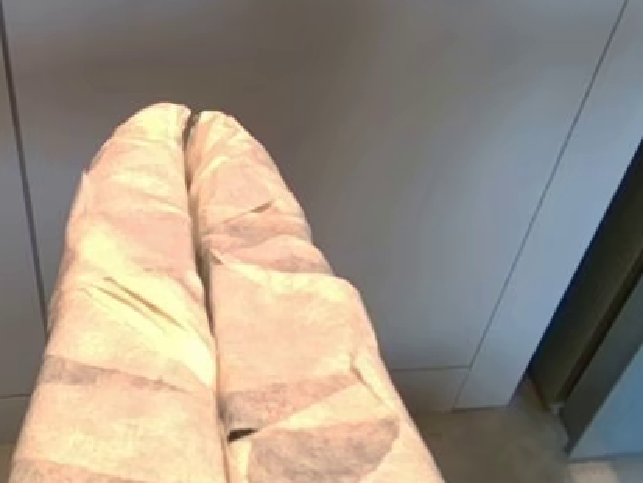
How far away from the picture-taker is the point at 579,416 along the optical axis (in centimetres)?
120.4

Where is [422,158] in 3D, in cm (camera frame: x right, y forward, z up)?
(7.8, 90.2, 7.2)

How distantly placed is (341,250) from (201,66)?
0.277 metres

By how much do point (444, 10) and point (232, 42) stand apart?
0.155 m

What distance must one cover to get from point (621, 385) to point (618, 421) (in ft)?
0.264

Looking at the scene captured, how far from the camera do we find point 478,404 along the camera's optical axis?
126.9 centimetres

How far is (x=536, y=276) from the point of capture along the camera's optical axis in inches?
42.76

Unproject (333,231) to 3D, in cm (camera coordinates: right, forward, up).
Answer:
(0.5, 95.2, 1.1)

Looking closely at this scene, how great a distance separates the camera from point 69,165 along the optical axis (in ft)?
2.614

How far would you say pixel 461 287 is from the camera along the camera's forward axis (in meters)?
1.072

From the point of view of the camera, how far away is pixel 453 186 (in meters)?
0.943

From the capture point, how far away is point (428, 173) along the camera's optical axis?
0.919m

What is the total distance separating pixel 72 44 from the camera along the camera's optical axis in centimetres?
71.2

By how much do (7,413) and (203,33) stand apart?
541 millimetres

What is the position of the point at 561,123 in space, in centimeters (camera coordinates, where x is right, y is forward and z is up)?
(18.9, 91.1, 9.9)

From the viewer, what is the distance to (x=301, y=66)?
78.5 centimetres
